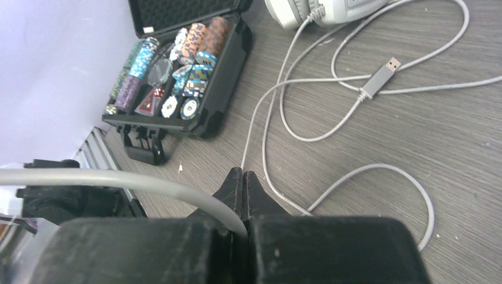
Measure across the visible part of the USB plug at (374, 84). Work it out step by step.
True size ≈ 5.2 cm
Edge pixels: (362, 97), (397, 60)
Size in pixels = √((397 - 362)² + (97 - 60)²) = 51 px
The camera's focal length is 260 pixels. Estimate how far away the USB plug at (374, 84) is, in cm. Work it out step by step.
Depth = focal length × true size / size in pixels = 260 × 5.2 / 51 = 26.5 cm
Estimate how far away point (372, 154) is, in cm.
26.1
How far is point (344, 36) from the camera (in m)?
0.34
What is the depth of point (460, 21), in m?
0.26
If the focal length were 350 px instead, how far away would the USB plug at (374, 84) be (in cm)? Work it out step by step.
Depth = focal length × true size / size in pixels = 350 × 5.2 / 51 = 35.7 cm
